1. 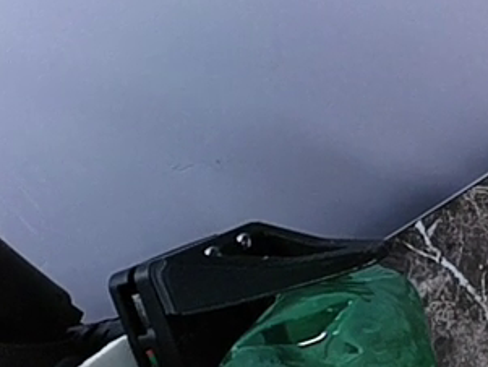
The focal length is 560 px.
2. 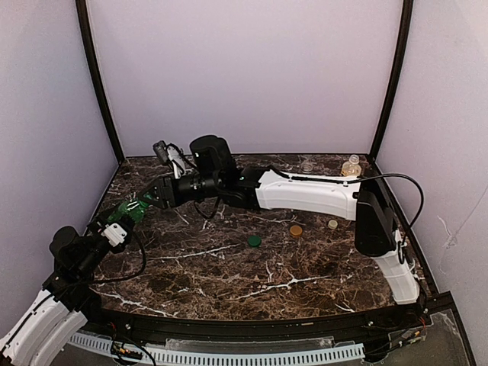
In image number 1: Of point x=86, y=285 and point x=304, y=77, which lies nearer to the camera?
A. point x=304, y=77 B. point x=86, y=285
A
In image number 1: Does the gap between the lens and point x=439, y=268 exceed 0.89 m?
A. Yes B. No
B
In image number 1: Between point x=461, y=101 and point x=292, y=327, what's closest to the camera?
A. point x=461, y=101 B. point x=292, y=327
B
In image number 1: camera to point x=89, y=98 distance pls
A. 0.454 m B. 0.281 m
A
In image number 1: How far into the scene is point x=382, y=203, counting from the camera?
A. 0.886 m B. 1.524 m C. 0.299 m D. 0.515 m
D
